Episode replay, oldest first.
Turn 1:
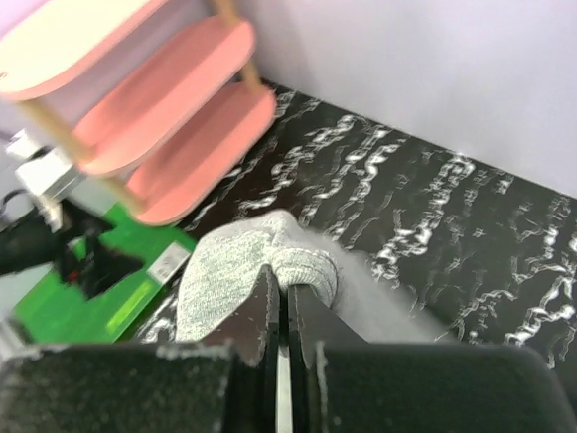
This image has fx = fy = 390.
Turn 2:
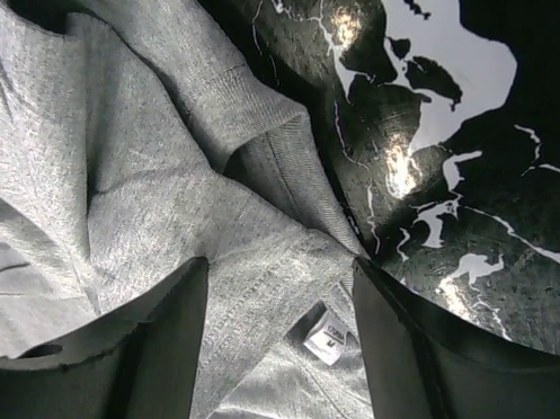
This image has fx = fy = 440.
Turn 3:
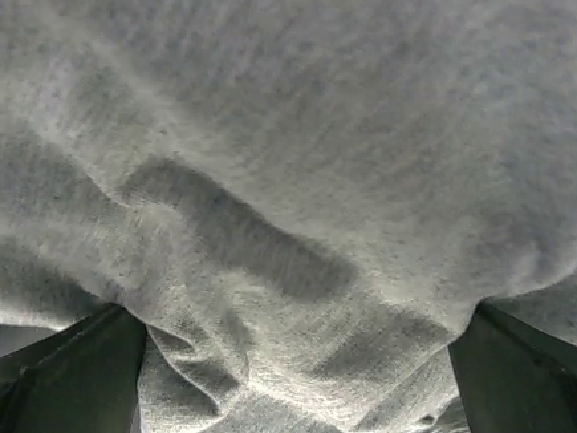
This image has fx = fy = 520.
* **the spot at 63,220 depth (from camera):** 0.11 metres.
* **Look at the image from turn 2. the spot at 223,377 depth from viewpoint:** 0.17 metres.
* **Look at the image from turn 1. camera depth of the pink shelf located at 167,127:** 0.62 metres.
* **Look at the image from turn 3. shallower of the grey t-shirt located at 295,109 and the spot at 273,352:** The grey t-shirt located at 295,109.
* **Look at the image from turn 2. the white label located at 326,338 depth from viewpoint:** 0.17 metres.
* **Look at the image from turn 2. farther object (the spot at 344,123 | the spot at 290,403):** The spot at 290,403.
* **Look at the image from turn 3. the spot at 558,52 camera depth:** 0.09 metres.
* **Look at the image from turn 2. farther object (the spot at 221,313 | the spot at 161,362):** The spot at 221,313.
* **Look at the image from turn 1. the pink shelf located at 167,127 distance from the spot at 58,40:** 0.18 metres.
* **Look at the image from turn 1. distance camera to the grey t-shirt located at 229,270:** 0.16 metres.
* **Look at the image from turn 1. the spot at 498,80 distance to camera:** 0.54 metres.
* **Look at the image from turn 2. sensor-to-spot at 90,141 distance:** 0.15 metres.
